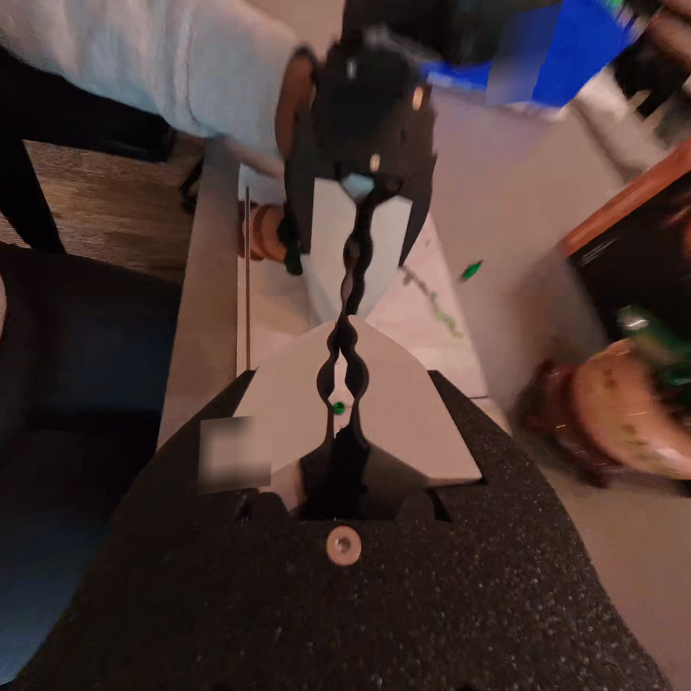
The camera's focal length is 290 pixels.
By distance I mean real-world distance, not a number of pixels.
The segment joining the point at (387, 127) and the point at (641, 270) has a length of 26 centimetres.
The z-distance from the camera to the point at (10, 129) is 23 centimetres.
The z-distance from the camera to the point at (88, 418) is 28 centimetres.
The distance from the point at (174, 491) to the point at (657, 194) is 38 centimetres.
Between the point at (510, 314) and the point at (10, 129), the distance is 43 centimetres.
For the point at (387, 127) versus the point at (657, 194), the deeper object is the point at (657, 194).
